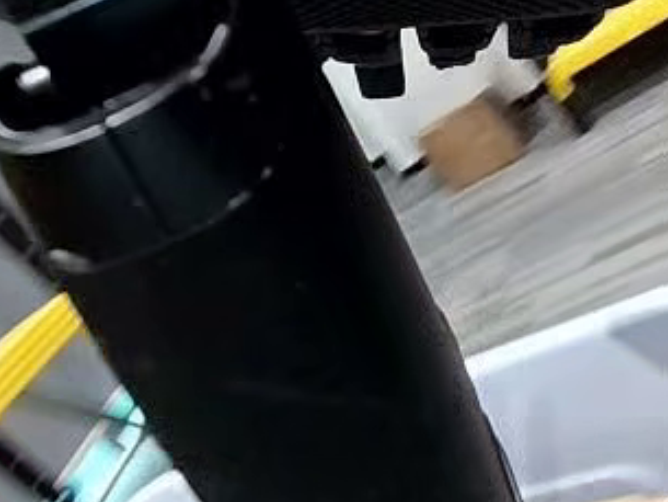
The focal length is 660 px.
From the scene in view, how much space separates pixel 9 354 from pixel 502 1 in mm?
865

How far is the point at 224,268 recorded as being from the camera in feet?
0.21

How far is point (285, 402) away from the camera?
0.07 m

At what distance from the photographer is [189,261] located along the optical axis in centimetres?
6.3

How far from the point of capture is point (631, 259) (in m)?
1.05

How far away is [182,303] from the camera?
0.213ft

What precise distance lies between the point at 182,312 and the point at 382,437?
2.6 cm

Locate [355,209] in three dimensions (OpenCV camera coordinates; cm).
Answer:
(0.2, -0.4, 6.9)

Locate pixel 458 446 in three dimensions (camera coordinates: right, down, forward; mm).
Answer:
(15, 23, 81)

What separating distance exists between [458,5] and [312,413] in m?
0.05

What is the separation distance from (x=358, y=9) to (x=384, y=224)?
26 millimetres

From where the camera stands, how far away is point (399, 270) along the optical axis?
7.5 centimetres

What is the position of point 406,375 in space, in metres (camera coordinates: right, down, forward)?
(0.008, 0.014, 0.073)

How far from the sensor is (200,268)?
64mm

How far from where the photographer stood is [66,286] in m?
0.07

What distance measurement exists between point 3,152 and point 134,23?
1.6 centimetres

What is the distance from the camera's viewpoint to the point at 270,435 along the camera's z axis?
0.07m
